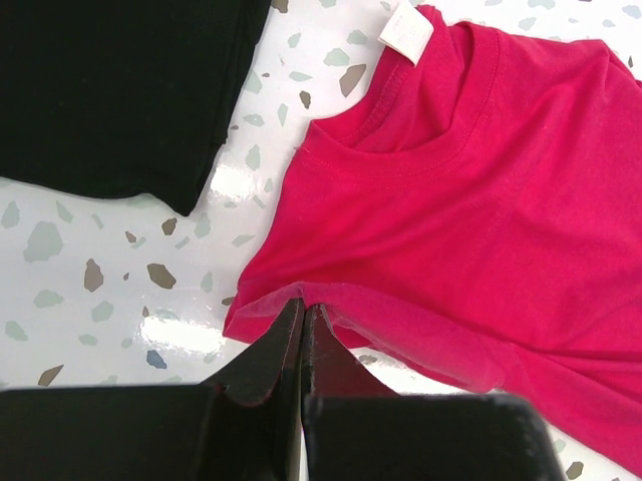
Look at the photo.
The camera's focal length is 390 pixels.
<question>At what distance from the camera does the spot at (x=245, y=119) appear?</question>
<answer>Looks like 26.4 cm.</answer>
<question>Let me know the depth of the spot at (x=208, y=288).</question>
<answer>It's about 26.1 cm away.</answer>
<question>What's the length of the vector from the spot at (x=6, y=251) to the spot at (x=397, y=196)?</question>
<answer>roughly 25.5 cm</answer>
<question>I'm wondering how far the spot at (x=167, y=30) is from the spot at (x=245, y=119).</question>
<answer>Close to 6.8 cm.</answer>
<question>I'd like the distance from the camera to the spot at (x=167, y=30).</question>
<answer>23.4 cm or so.</answer>
